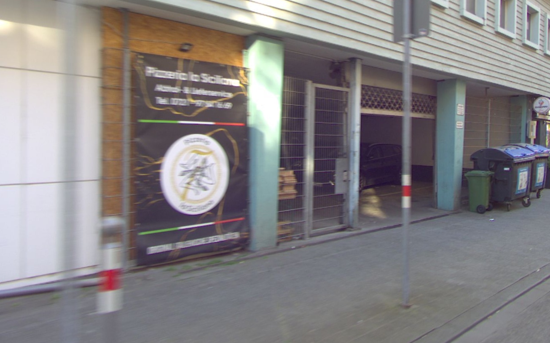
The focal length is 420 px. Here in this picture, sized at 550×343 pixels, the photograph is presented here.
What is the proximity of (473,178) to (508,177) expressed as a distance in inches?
30.1

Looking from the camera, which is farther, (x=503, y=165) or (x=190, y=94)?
(x=503, y=165)

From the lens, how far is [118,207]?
16.3 ft

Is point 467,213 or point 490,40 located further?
point 490,40

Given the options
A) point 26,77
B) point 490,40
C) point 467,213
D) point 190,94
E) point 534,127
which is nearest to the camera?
point 26,77

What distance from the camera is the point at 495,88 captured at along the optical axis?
11690mm

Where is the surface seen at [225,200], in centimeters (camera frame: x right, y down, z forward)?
(-67, 37, 571)

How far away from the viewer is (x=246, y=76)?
5.85m

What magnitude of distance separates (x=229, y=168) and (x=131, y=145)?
133 cm

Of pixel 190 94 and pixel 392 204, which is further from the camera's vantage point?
pixel 392 204

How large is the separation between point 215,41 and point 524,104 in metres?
11.0

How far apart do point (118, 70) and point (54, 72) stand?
26.3 inches

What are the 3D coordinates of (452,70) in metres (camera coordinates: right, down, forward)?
(3.85, -2.11, 8.87)

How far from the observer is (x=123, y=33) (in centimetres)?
481

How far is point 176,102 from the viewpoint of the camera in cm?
514

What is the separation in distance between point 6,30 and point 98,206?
2032 millimetres

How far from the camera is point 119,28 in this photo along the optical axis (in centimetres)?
483

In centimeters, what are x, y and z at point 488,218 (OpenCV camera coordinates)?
(443, 93, 867)

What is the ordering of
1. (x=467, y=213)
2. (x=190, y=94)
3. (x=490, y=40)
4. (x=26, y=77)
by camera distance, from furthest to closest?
(x=490, y=40) → (x=467, y=213) → (x=190, y=94) → (x=26, y=77)

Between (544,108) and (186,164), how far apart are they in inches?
464

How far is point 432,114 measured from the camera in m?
9.96

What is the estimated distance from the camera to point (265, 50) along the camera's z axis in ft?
19.2

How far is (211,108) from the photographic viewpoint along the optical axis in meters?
5.46
